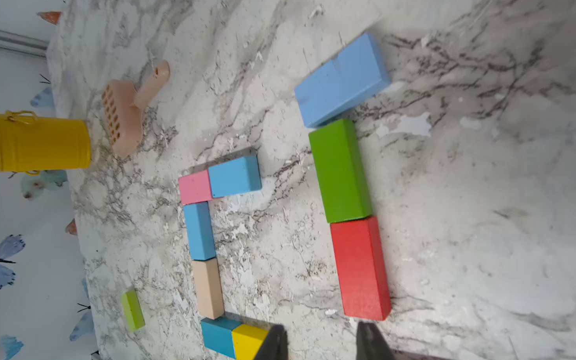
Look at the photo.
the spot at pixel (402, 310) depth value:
6.3 in
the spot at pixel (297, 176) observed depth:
8.4 in
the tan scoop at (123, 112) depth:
15.0 in
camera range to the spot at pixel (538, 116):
4.4 in
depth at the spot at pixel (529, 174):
4.5 in
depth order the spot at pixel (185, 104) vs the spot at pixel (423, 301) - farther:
The spot at pixel (185, 104)
